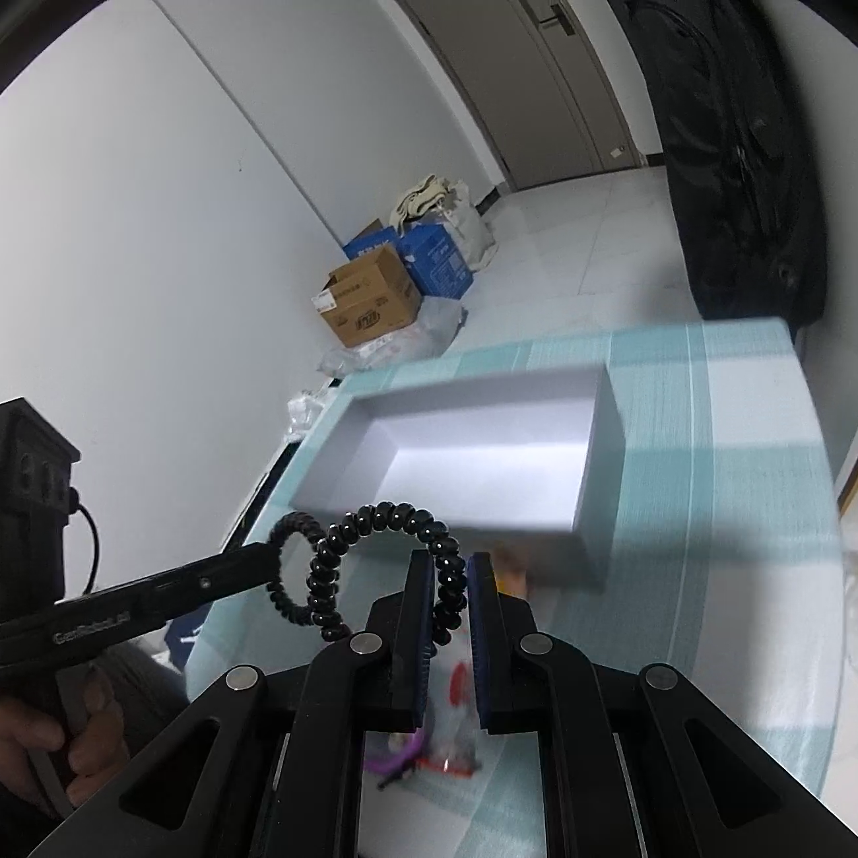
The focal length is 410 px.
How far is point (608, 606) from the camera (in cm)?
17.4
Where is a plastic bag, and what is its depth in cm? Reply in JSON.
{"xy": [431, 332], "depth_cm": 116.9}
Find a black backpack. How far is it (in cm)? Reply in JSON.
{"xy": [743, 180], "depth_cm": 22.0}
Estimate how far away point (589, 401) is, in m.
0.214
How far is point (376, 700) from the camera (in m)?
0.065
